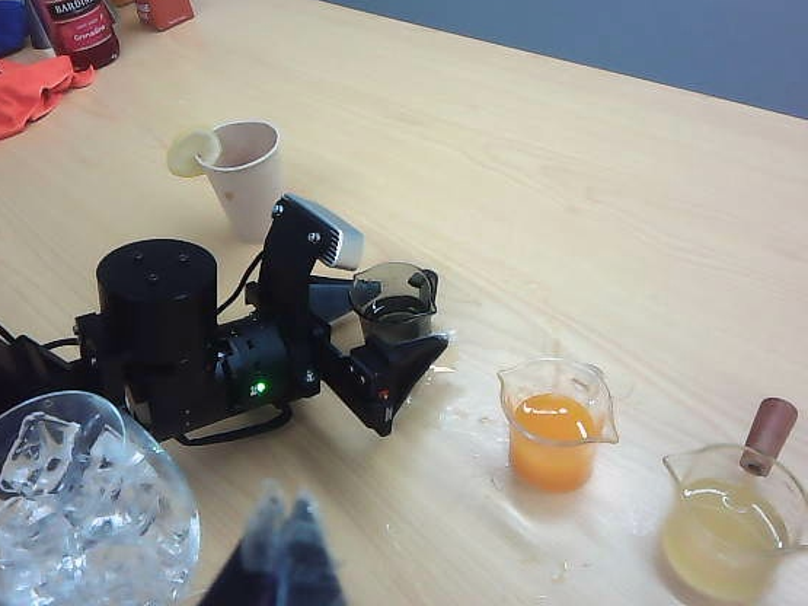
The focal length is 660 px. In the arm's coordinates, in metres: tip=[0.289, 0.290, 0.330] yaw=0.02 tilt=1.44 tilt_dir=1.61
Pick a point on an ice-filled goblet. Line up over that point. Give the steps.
Ice-filled goblet: pixel (74, 512)
Going straight down, the gripper lands: below the picture
Error right in the picture ≈ -0.111 m
Error up in the picture ≈ 0.078 m
Picture right, in the arm's axes = (cos(yaw), sin(yaw)) = (cos(0.02), sin(0.02)) = (1.000, 0.020)
Picture up, in the arm's axes = (-sin(yaw), cos(yaw)) = (-0.020, 1.000)
Move = error right × picture right + error up × picture up = -0.111 × (1.000, 0.020) + 0.078 × (-0.020, 1.000) = (-0.113, 0.076) m
Target = tip + move = (0.289, 0.290) + (-0.113, 0.076) = (0.176, 0.366) m
Length of the move = √((-0.113)² + 0.076²) = 0.136 m
Lined up before moving (within 0.02 m)? 0.136 ≥ 0.02, so no
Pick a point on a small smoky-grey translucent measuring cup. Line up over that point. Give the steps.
Small smoky-grey translucent measuring cup: pixel (393, 299)
Going straight down, the gripper lands: below the picture
Error right in the picture ≈ 0.003 m
Error up in the picture ≈ 0.294 m
Picture right, in the arm's axes = (cos(yaw), sin(yaw)) = (cos(0.02), sin(0.02)) = (1.000, 0.020)
Picture up, in the arm's axes = (-sin(yaw), cos(yaw)) = (-0.020, 1.000)
Move = error right × picture right + error up × picture up = 0.003 × (1.000, 0.020) + 0.294 × (-0.020, 1.000) = (-0.003, 0.294) m
Target = tip + move = (0.289, 0.290) + (-0.003, 0.294) = (0.286, 0.584) m
Length of the move = √((-0.003)² + 0.294²) = 0.294 m
Lined up before moving (within 0.02 m)? 0.294 ≥ 0.02, so no
